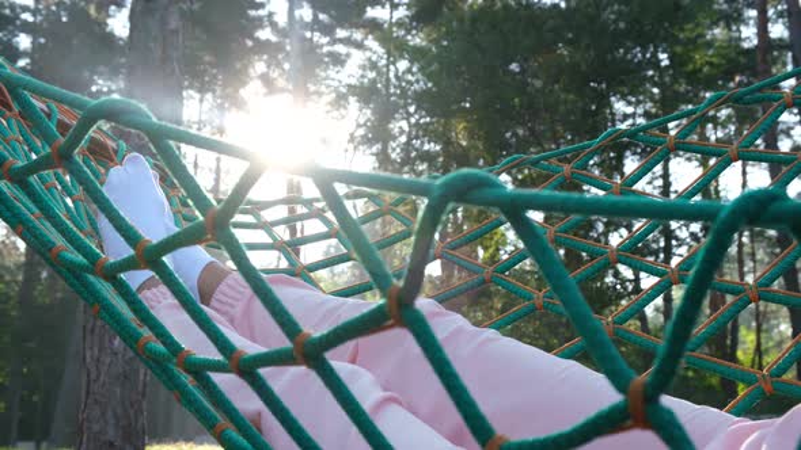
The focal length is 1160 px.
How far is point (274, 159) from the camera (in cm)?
81.7
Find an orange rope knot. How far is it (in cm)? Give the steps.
Location: (637, 403)
Edges: (636, 378), (638, 427)
Size in the image = √((638 − 636)² + (427 − 378)²) = 49 px
Actual size ≈ 3.2 cm
Distance = focal length × actual size ÷ size in the image = 1160 × 3.2 ÷ 49 = 75.8 cm
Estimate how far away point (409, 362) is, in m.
0.921
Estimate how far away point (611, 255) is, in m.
1.087
